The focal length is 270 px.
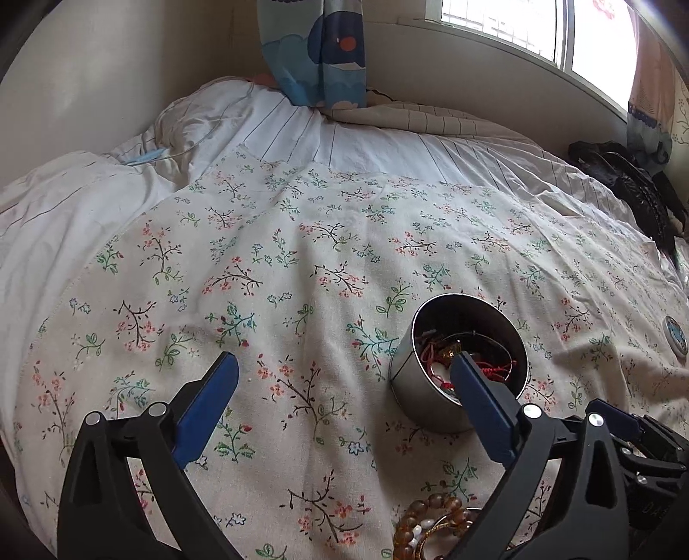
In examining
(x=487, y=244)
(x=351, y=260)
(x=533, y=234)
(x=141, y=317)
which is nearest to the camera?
(x=141, y=317)

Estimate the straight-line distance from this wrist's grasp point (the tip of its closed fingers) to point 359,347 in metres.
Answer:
0.076

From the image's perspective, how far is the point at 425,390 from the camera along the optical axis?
147mm

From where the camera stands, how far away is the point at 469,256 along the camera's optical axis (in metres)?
0.291

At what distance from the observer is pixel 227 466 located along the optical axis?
0.435ft

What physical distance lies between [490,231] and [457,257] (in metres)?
0.100

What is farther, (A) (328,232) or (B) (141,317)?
(A) (328,232)

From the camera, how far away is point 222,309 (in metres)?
0.205

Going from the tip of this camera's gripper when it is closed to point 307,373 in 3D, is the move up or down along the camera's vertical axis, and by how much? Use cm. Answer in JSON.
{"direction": "down", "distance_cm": 3.6}

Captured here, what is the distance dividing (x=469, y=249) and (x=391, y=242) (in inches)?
3.92

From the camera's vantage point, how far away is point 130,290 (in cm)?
19.5

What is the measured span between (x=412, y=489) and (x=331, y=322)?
145 millimetres

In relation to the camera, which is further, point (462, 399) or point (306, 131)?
point (306, 131)

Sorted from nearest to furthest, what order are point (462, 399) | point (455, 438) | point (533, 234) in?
point (462, 399) < point (455, 438) < point (533, 234)

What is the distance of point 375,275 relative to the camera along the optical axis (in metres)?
0.268

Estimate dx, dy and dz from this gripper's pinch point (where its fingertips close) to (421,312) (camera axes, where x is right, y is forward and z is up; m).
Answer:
(0.057, 0.053, 0.012)

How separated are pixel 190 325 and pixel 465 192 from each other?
0.487m

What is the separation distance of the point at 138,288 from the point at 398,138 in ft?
2.230

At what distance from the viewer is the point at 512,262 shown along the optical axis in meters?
0.277

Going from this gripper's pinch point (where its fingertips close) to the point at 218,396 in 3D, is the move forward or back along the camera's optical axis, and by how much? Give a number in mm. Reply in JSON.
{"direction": "back", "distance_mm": 40}

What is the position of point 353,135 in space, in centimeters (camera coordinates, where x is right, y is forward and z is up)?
(3.1, 62.9, 38.2)

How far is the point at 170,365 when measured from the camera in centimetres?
16.1

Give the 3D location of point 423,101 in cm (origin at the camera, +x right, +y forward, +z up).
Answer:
(29.9, 78.3, 65.9)

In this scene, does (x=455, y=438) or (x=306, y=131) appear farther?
(x=306, y=131)

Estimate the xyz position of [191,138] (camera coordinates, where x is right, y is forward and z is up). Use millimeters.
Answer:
(-304, 418, 288)

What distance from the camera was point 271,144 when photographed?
0.514 m

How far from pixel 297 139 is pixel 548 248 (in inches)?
21.85
